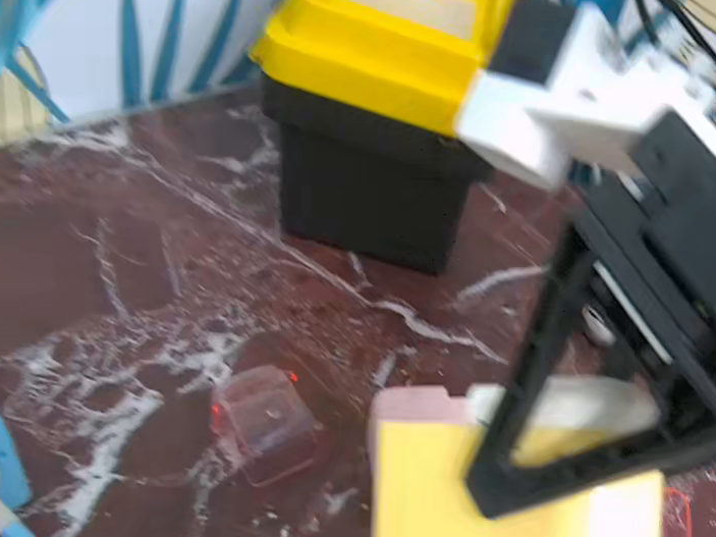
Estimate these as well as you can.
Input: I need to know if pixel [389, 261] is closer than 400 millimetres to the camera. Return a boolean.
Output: False
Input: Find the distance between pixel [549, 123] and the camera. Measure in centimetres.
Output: Around 21.0 centimetres
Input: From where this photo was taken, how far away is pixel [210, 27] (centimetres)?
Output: Around 77.1 centimetres
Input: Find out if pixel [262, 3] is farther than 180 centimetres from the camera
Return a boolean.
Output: False
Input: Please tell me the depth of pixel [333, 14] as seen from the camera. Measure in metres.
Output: Around 0.499 metres
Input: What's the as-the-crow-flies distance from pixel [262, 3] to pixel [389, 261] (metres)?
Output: Around 0.330 metres
